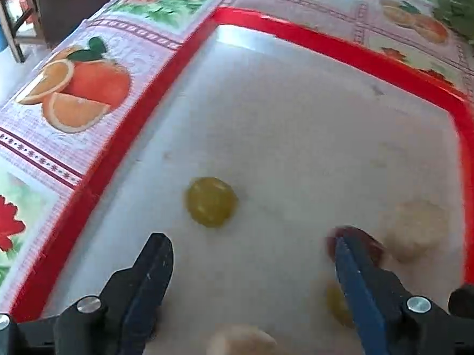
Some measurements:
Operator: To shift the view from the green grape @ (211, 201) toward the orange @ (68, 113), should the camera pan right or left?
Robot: left
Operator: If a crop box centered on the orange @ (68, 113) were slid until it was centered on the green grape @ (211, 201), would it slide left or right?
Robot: right
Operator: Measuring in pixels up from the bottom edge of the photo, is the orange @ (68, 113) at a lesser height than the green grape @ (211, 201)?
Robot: no
